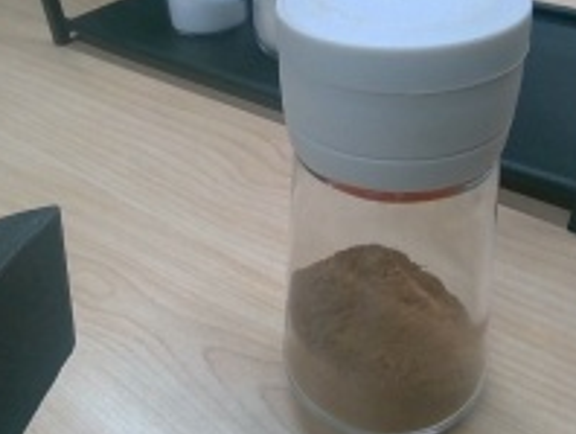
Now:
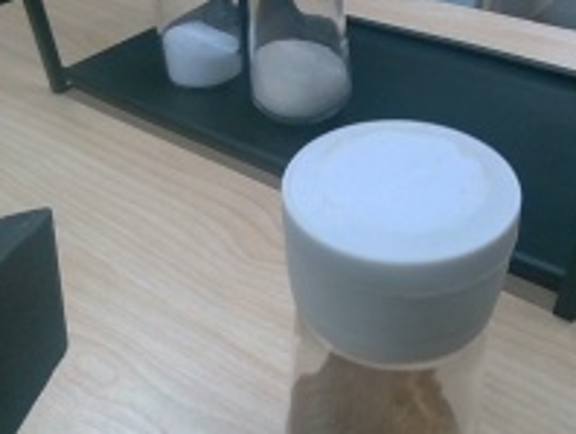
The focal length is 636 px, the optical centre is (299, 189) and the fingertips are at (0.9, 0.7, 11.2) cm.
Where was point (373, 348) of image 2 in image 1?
[374, 168]
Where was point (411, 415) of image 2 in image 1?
[417, 296]
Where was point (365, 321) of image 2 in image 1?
[365, 133]
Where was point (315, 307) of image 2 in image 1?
[312, 133]
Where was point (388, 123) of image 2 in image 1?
out of view
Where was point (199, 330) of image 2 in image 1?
[198, 248]
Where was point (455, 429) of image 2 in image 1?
[464, 307]
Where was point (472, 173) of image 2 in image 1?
out of view
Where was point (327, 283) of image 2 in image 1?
[323, 89]
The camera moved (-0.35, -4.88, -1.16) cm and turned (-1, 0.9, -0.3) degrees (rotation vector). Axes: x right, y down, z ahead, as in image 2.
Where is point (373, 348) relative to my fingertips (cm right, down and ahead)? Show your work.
Same point in image 1: (374, 168)
Lens distortion: small
Corrected for the turn = (374, 168) rotated by (1, -0.9, 0.3) degrees = (364, 157)
Parallax in y = 157 − 348 = -191 px
Pixels from centre = 157 − 189 = -32 px
Depth = (focal length × move down − pixels from centre × move ahead) / parallax = (636 × (-4.88) − (-32) × (-1.16)) / (-191) = (-3103.68 − 37.12) / (-191) = -3140.8 / (-191) = 16.4 cm
Right of the camera = (x − centre x) × depth / focal length = (373 − 299) × 16.4 / 636 = 1.9 cm
Down from the camera = (y − centre y) × depth / focal length = (348 − 189) × 16.4 / 636 = 4.1 cm
Offset = (right, down, depth) − fingertips = (1.9, 4.1, 16.4) − (0.9, 0.7, 11.2) = (1.0, 3.4, 5.2) cm
Between the fingers? no
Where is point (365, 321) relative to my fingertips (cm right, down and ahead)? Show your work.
Same point in image 1: (365, 133)
Lens distortion: small
Corrected for the turn = (365, 133) rotated by (1, -0.9, 0.3) degrees = (355, 122)
Parallax in y = 122 − 321 = -199 px
Pixels from centre = 122 − 189 = -67 px
Depth = (focal length × move down − pixels from centre × move ahead) / parallax = (636 × (-4.88) − (-67) × (-1.16)) / (-199) = (-3103.68 − 77.72) / (-199) = -3181.4 / (-199) = 16.0 cm
Right of the camera = (x − centre x) × depth / focal length = (365 − 299) × 16.0 / 636 = 1.7 cm
Down from the camera = (y − centre y) × depth / focal length = (321 − 189) × 16.0 / 636 = 3.3 cm
Offset = (right, down, depth) − fingertips = (1.7, 3.3, 16.0) − (0.9, 0.7, 11.2) = (0.8, 2.6, 4.8) cm
Between the fingers? no
